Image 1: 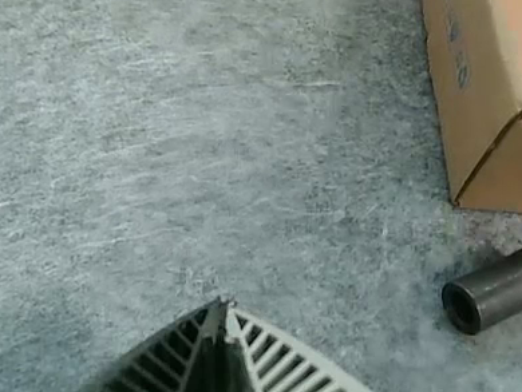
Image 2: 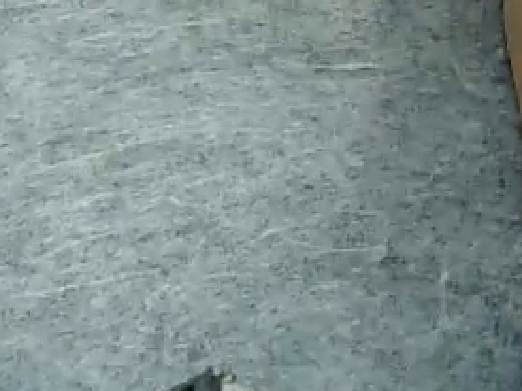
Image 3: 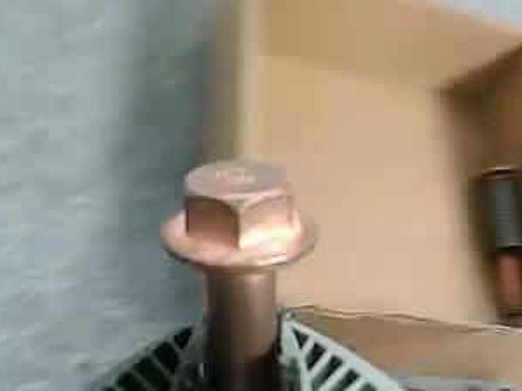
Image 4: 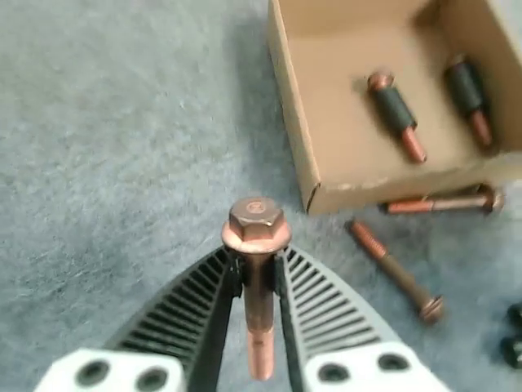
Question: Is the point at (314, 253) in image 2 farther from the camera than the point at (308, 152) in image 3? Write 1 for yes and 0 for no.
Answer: 0

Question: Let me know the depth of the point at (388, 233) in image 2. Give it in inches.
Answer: 8.5 inches

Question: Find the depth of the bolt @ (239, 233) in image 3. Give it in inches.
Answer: 4.0 inches

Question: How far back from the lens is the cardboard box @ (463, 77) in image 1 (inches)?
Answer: 8.6 inches

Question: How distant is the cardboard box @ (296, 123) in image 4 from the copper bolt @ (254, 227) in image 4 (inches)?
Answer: 5.1 inches

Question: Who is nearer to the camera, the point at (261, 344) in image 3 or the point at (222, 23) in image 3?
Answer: The point at (261, 344) in image 3

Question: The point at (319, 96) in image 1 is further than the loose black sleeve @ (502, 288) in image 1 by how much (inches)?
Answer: 2.3 inches

